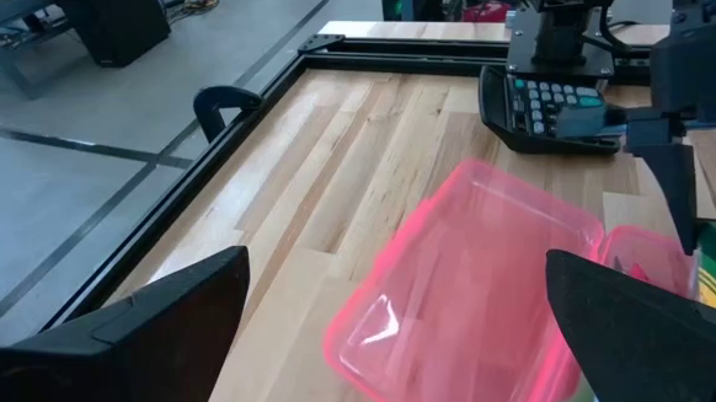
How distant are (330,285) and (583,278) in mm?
257

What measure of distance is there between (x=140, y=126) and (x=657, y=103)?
99.64 inches

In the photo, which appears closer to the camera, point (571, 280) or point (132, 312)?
point (132, 312)

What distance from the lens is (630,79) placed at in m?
0.468

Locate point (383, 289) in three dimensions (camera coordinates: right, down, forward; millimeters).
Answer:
(20, 71, 319)

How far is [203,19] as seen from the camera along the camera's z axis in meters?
3.418

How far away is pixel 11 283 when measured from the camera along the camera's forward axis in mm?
1574

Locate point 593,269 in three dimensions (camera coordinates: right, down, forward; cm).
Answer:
(5.4, 1.6, 8.9)

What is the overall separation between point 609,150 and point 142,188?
1.953 m

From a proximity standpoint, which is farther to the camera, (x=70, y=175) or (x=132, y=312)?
(x=70, y=175)

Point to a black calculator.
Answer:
(551, 110)

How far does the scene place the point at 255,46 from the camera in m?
2.888

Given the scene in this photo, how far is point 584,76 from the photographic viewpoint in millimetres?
461

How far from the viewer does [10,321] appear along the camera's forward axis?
143.9 centimetres

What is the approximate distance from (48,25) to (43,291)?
2533 millimetres

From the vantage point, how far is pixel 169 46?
309.6cm

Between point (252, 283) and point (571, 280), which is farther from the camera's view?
point (252, 283)

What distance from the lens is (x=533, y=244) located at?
328 millimetres
